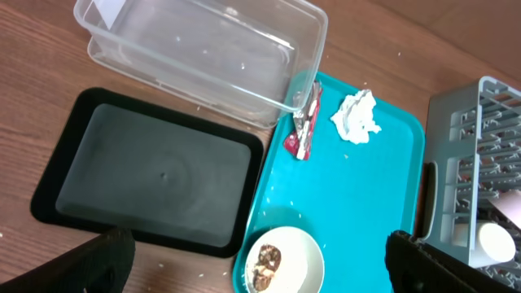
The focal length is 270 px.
fingertip-to-small white bowl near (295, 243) distance (m) ... 0.341
